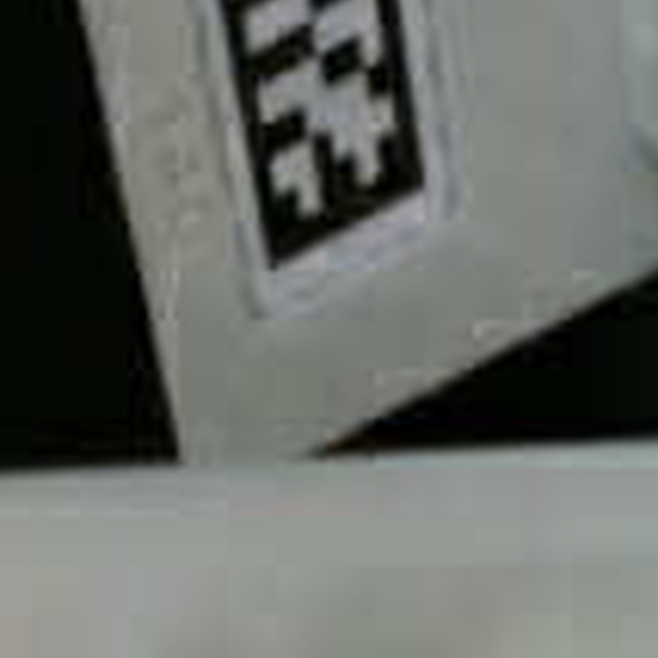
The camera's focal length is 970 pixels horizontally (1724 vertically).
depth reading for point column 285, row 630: 72 mm
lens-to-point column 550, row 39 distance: 119 mm
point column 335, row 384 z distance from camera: 124 mm
